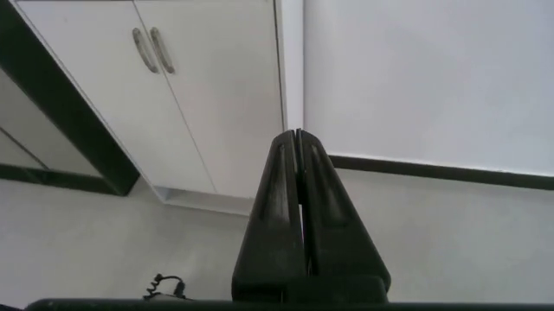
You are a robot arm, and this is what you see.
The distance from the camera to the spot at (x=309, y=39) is 81.3 cm.
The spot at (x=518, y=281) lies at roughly 88.7 cm from the camera.
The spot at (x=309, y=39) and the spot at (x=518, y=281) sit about 100.3 cm from each other.
